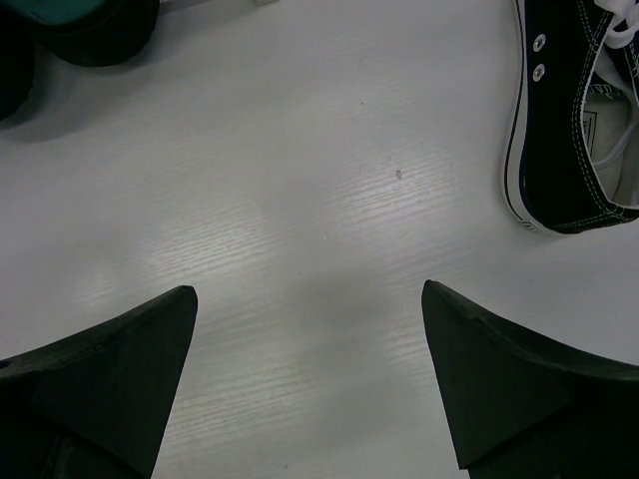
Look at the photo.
To drag the dark shoe located at [96, 32] away from the black sneaker located at [571, 179], should I pull it rightward in the picture?
no
An arrow drawn on the photo from the dark shoe located at [96, 32] to the black sneaker located at [571, 179] points which way horizontally, left or right?
right
